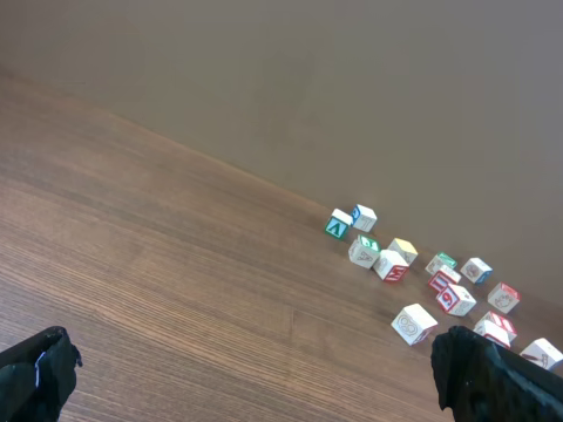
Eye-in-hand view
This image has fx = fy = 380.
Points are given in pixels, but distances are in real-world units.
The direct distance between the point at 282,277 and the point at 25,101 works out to 43.5 centimeters.
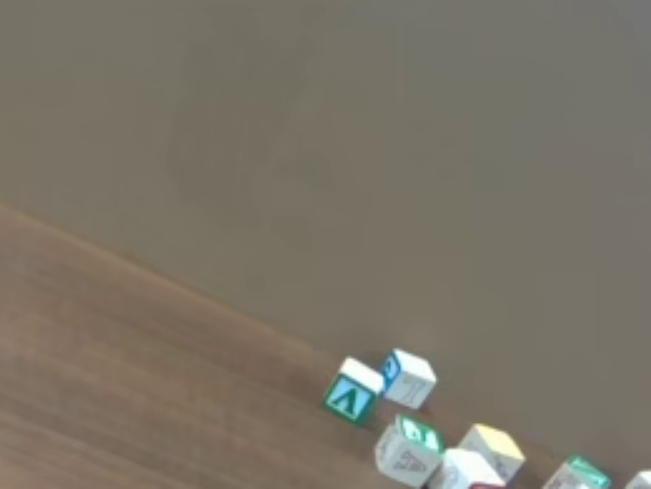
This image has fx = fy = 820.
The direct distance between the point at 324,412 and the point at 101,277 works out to 18.7 centimeters.
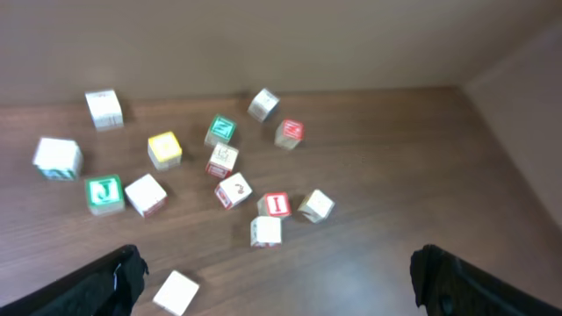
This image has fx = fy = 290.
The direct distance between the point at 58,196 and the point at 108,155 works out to 6.7 centimeters.
